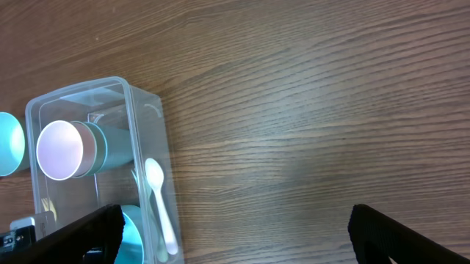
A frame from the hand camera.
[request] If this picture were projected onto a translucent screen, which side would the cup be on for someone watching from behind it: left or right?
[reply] right
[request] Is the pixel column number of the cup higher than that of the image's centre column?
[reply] no
